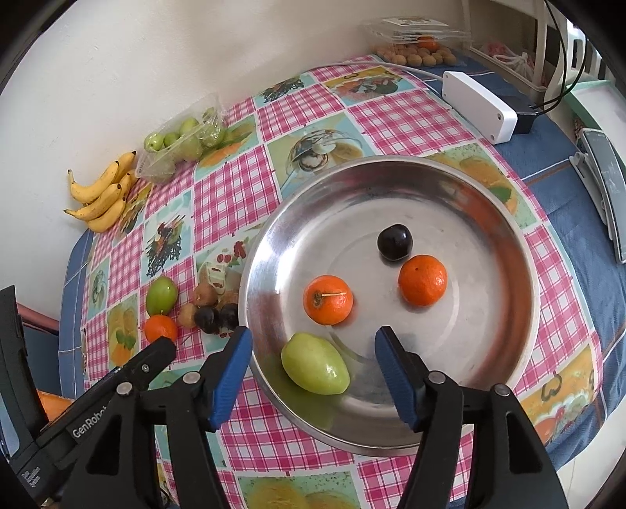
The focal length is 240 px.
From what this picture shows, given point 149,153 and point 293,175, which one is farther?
point 149,153

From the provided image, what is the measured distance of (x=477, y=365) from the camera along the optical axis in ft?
0.458

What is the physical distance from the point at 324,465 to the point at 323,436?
2.02 inches

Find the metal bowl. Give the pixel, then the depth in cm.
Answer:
(508, 219), 13.7 cm

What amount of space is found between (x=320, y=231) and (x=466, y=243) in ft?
0.438

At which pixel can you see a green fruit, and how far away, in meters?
(315, 368), 0.153 meters

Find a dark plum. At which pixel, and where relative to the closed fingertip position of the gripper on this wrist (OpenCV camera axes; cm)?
[394, 242], offset (6.2, -5.7, 4.5)

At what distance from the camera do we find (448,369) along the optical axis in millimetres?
149

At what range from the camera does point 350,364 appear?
0.176 meters

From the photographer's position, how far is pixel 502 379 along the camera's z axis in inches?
4.35

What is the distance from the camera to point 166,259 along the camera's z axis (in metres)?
0.287

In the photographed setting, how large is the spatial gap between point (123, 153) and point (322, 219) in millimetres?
516

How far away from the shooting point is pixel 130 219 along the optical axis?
14.51 inches

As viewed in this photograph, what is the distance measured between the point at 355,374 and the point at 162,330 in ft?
0.647

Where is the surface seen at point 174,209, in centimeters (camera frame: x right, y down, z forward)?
(-21.1, -9.2, 31.8)

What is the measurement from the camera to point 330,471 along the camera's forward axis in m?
0.145

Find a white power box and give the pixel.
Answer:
(479, 105)

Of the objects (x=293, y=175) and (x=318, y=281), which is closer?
(x=318, y=281)

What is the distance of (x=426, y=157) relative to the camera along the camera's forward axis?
21.5 centimetres

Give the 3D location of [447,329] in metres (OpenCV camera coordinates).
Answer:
(0.105, 0.047, 0.161)

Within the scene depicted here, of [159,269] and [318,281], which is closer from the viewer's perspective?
[318,281]
